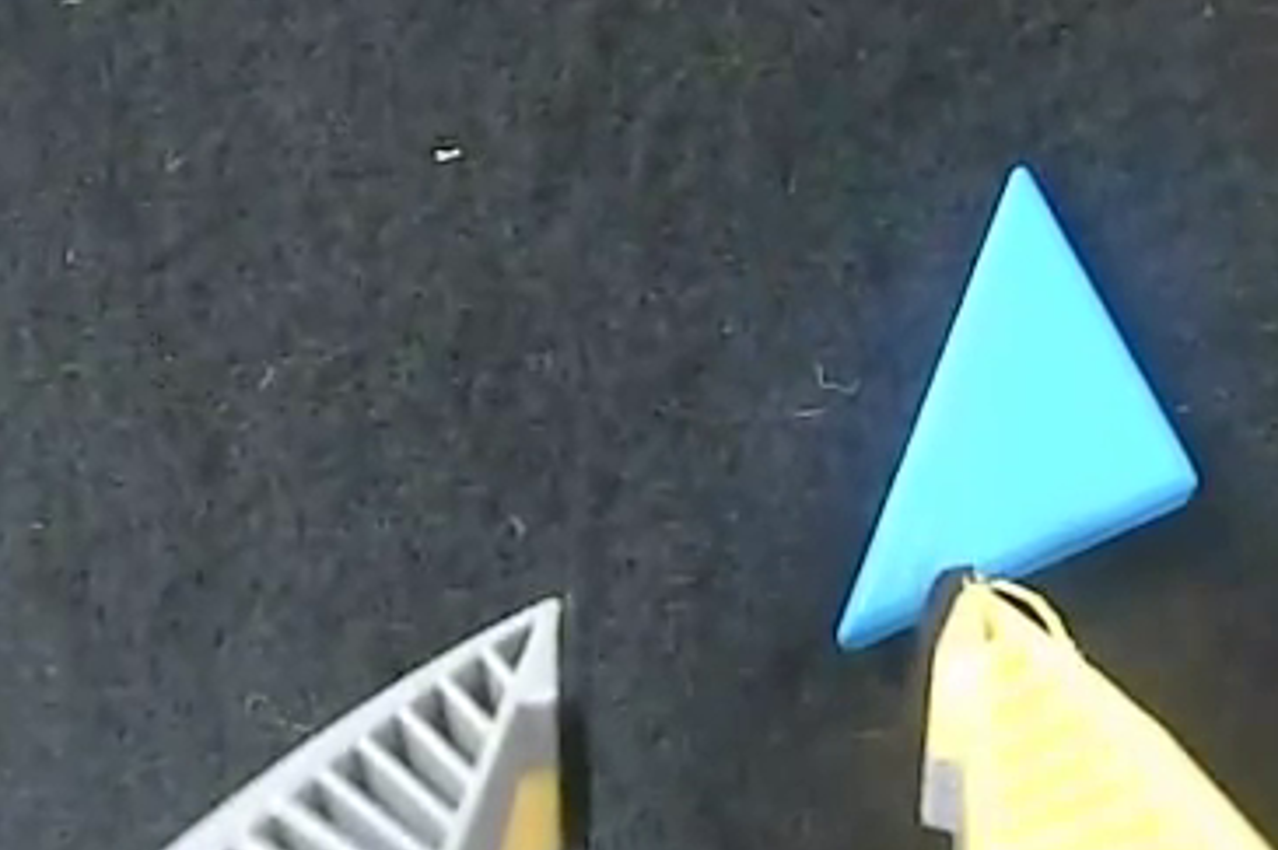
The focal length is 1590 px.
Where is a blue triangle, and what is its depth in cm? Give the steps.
Location: (1027, 435)
Endpoints: (924, 402), (1186, 501)
Apparent size = √((1186 − 924)² + (501 − 402)²) = 280 px
Actual size ≈ 2.4 cm
Distance from the camera = focal length × actual size ÷ apparent size = 1590 × 2.4 ÷ 280 = 13.6 cm
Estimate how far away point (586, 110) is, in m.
0.166
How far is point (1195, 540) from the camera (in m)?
0.141
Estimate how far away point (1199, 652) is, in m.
0.139
